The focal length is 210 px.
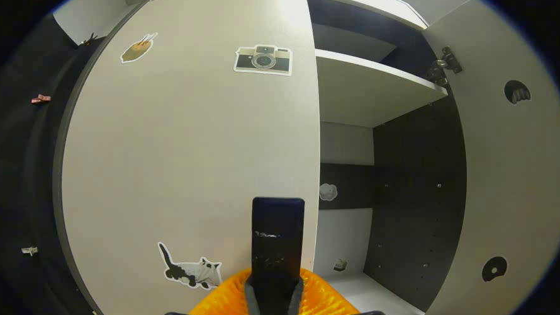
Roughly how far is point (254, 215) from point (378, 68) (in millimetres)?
204

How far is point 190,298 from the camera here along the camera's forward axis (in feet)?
0.365

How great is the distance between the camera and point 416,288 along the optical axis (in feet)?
0.685

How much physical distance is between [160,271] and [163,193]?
0.073 m

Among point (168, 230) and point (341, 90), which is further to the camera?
point (341, 90)

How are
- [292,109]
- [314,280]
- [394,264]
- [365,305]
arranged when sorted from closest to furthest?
[314,280] → [292,109] → [365,305] → [394,264]

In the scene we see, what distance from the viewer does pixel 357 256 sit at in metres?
0.398

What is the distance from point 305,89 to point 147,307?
261 mm

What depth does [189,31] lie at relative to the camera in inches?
5.91

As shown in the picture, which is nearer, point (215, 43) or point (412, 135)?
point (215, 43)

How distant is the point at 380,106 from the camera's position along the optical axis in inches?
11.46

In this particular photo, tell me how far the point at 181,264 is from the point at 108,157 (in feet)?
0.377

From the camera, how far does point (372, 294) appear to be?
0.267 metres

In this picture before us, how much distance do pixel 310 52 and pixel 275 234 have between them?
0.168 meters

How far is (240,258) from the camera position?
0.123 m

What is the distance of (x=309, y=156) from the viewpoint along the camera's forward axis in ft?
0.460

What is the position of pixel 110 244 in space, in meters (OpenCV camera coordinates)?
(-0.145, 0.080, 0.109)

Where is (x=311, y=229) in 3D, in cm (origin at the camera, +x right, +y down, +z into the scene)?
(2.2, 5.7, 13.2)

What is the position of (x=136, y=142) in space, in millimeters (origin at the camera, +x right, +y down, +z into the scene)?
(-110, -16, 127)

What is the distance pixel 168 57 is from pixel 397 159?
39.4 centimetres

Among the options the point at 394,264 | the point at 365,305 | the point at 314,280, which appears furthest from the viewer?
the point at 394,264

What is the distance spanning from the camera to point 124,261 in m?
0.109

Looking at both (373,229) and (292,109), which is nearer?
(292,109)
